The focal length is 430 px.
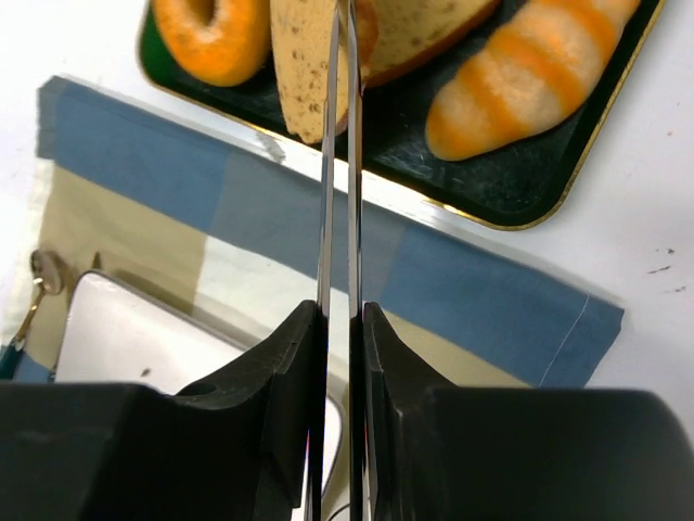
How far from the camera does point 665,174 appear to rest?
0.754ft

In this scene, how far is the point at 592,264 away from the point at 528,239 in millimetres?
38

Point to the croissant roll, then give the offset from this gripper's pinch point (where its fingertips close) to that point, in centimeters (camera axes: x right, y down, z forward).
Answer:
[531,76], offset (9.4, -11.0, 6.3)

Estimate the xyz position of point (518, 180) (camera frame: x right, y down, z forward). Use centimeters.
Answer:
(9.6, -4.5, 25.1)

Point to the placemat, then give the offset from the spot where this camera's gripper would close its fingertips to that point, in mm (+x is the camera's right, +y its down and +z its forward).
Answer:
(142, 163), offset (-161, -92, 180)

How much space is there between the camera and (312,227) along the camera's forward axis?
0.289 metres

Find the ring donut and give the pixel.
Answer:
[211, 33]

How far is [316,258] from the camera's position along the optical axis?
0.293m

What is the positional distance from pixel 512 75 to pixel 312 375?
7.74 inches

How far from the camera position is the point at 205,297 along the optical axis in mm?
328

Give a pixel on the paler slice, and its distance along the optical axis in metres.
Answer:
[428, 27], 0.239 metres

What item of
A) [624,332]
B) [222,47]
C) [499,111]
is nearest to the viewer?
[499,111]

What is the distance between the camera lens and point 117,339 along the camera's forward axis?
35.6 cm

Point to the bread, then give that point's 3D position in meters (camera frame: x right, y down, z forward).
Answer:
(305, 76), at (-0.028, -0.099, 0.232)

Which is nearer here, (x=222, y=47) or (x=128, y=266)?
(x=222, y=47)

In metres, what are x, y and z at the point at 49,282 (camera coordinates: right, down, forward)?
(-0.278, 0.023, 0.381)

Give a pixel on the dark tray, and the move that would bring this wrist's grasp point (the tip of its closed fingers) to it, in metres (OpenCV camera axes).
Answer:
(510, 195), offset (0.098, -0.056, 0.105)

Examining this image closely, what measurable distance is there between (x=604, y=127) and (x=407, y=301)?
0.152 metres

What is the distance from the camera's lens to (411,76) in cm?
26.7

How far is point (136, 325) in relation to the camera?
0.348 metres

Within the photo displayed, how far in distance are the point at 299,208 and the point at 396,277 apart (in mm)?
81

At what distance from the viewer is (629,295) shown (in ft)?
0.788

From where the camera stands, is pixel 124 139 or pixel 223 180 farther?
pixel 124 139
